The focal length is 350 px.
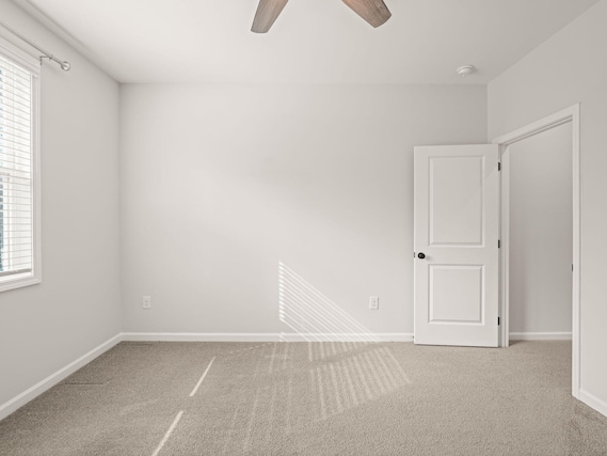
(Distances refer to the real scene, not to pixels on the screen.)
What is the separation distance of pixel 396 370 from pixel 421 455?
1053mm

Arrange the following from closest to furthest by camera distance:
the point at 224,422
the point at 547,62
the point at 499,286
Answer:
the point at 224,422
the point at 547,62
the point at 499,286

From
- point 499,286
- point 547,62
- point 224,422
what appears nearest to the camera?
point 224,422

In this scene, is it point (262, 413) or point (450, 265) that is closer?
point (262, 413)

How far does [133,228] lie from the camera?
3.54 m

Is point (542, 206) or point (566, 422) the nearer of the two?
point (566, 422)

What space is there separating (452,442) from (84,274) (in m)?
2.94

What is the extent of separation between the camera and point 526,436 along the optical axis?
1979 mm

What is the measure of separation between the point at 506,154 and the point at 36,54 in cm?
390

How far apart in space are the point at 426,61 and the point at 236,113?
181 cm

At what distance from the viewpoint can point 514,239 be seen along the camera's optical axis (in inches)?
142

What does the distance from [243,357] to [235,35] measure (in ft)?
8.59

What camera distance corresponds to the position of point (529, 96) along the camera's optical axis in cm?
289

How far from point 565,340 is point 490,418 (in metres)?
2.06

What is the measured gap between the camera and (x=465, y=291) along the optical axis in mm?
3379

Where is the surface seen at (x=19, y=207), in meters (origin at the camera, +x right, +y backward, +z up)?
(-1.87, -2.33, 0.13)

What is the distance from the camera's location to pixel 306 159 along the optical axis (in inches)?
139

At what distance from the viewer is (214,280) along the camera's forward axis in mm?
3557

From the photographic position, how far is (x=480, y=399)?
7.77 feet

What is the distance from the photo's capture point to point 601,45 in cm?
222

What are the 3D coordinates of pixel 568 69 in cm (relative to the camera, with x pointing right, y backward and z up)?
(185, -248, 110)

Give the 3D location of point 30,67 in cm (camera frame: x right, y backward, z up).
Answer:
(-181, -235, 106)

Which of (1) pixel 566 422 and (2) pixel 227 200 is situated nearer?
(1) pixel 566 422
